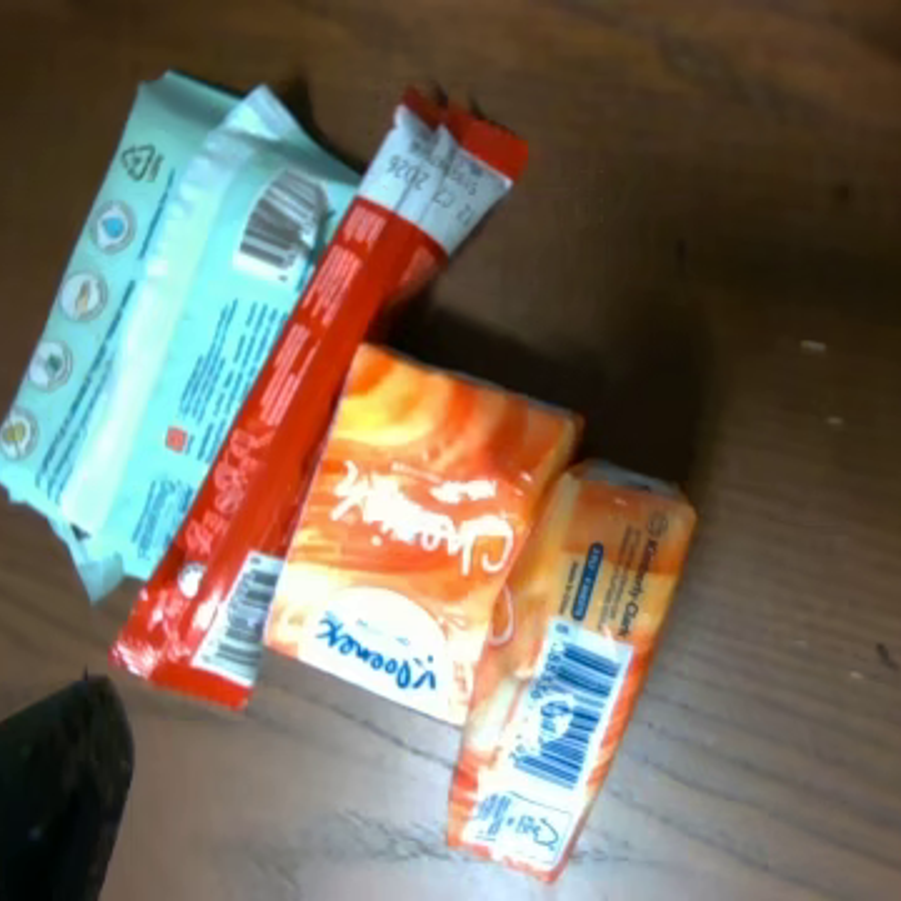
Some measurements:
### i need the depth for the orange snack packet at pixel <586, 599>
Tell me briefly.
Roughly 0.145 m from the viewpoint.

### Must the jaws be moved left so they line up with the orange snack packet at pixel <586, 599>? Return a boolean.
false

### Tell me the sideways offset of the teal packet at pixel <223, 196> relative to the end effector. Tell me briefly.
That's 0.071 m left.

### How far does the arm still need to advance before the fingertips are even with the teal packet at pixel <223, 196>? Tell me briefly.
0.126 m along the approach axis.

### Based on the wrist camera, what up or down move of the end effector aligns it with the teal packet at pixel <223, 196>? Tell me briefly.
Shift 0.045 m up to line up.

